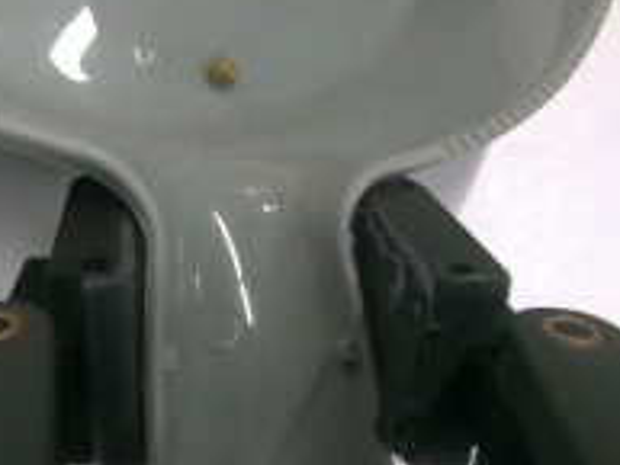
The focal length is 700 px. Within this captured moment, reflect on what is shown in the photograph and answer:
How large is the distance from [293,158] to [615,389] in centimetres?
5.3

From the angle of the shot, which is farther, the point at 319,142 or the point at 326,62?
the point at 326,62

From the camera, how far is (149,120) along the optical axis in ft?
0.368

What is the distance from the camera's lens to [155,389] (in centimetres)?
8.3

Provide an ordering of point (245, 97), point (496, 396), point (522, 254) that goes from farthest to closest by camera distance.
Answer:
point (522, 254) → point (245, 97) → point (496, 396)

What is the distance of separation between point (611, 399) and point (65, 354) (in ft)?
0.182

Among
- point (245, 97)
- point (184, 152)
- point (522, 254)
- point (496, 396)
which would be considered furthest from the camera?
point (522, 254)

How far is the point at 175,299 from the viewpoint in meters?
0.087

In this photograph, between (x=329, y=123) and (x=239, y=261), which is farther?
(x=329, y=123)

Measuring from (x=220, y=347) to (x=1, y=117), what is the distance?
0.039 meters

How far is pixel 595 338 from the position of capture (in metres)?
0.080

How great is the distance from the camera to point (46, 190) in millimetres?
111

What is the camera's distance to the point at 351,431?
85 millimetres

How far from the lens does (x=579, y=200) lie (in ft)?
0.546

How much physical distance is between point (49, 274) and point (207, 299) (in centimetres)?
2.2

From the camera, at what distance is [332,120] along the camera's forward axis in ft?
0.398

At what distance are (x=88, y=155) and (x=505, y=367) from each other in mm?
55

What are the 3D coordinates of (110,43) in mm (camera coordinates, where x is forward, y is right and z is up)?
(121, -35, 33)

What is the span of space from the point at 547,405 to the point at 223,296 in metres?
0.040

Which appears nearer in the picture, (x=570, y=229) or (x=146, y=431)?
(x=146, y=431)

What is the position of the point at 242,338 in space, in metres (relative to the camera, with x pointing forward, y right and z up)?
(0.087, -0.009, -0.013)

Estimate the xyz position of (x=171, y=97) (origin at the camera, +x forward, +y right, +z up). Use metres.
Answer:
(0.120, -0.024, 0.023)

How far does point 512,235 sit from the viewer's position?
0.509ft
